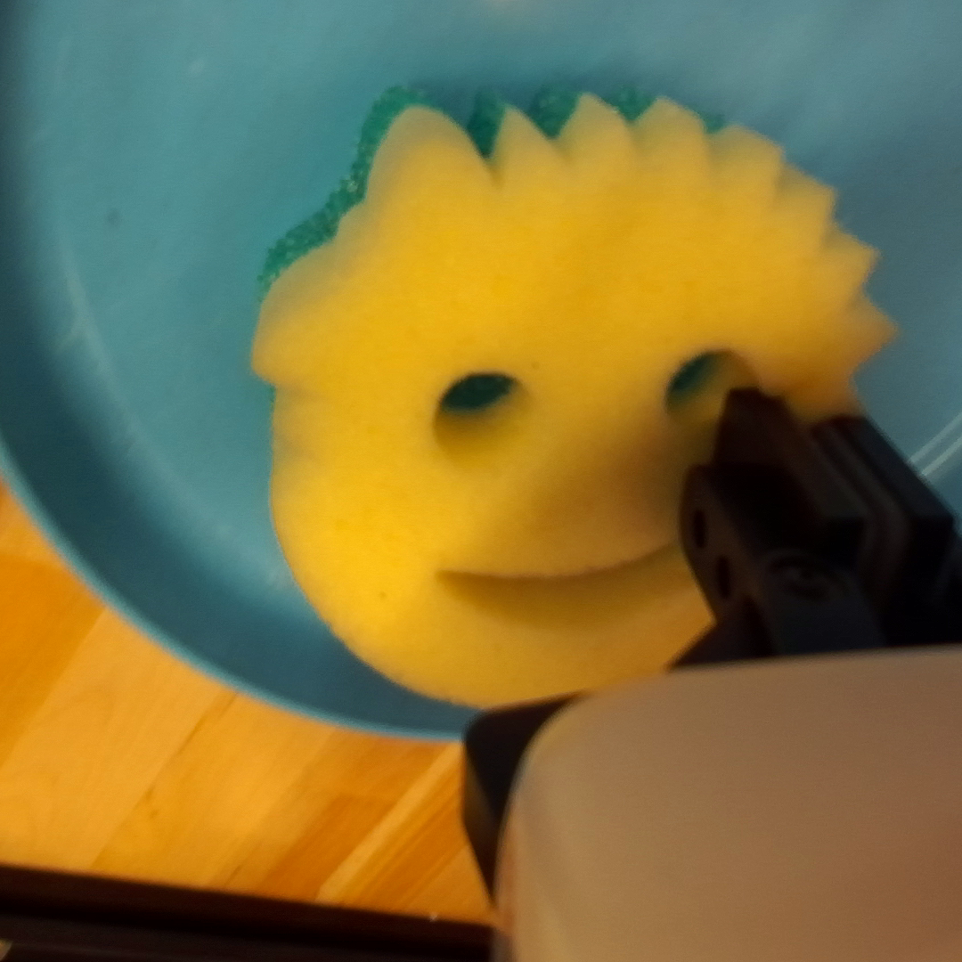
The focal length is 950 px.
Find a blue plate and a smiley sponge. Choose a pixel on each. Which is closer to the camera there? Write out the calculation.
Blue plate: pixel (109, 267), depth ≈ 15.3 cm
Smiley sponge: pixel (561, 293), depth ≈ 13.2 cm
Comparison: 13.2 < 15.3
Closer to the camera: smiley sponge
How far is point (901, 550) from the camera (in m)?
0.116
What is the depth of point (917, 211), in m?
0.189
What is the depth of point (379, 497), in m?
0.143
